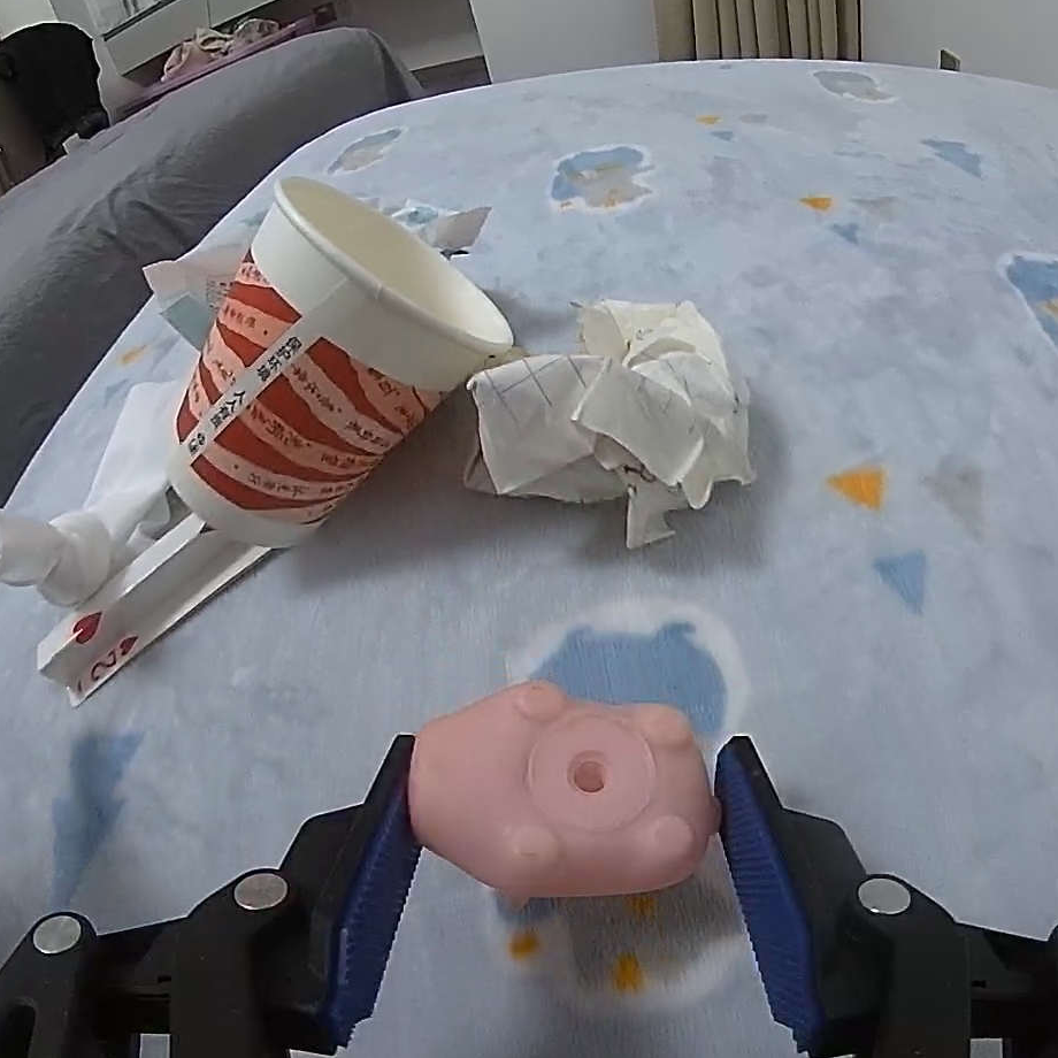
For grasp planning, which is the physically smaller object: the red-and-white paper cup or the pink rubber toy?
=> the pink rubber toy
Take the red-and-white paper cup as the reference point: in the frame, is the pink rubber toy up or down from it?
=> down
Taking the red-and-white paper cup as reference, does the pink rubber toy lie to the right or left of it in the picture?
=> right
